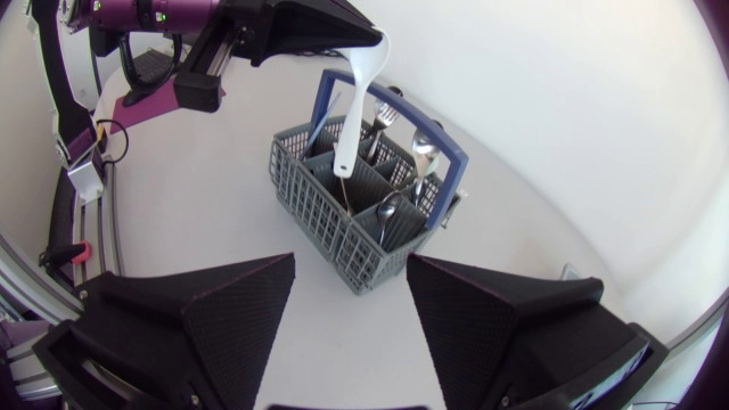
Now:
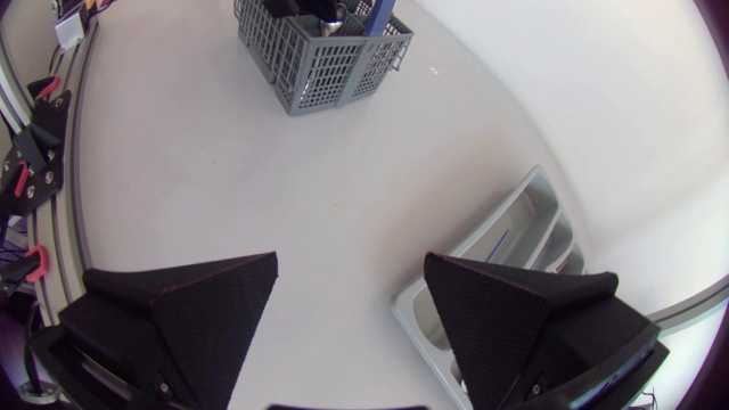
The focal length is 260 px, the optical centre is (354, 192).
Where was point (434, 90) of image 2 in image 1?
[469, 217]
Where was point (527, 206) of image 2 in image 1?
hidden
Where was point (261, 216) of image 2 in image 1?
[355, 393]
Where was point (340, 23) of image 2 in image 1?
[395, 208]
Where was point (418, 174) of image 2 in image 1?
hidden
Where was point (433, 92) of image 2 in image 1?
[468, 220]
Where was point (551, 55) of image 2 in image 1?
[562, 133]
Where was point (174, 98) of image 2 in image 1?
hidden
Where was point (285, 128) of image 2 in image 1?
[355, 308]
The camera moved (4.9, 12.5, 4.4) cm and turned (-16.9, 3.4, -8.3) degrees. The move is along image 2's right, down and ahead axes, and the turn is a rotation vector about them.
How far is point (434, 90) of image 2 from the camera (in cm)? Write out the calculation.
In image 1: (469, 217)
Lens distortion: too large to triangulate
Depth ≈ 43.2 cm
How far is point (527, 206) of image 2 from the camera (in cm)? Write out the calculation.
In image 1: hidden, so can't triangulate
Depth ≈ 38.9 cm
